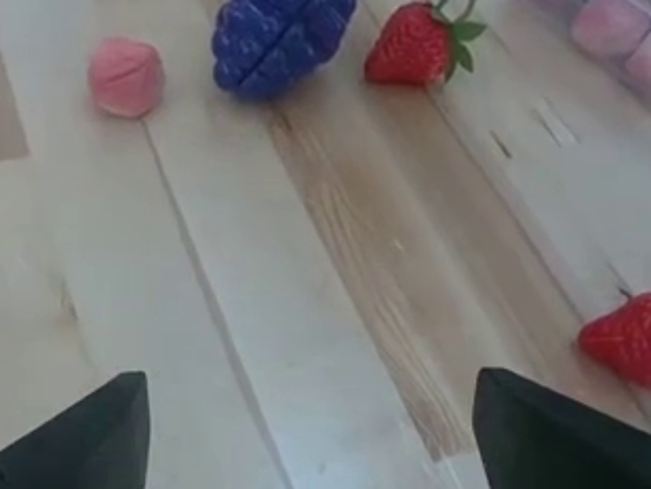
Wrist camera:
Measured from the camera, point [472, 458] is 21 cm away.
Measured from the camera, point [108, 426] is 8 cm away.
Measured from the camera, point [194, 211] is 24 cm away.
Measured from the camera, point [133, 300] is 21 cm away.
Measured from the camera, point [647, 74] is 32 cm away.
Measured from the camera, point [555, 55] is 34 cm away.
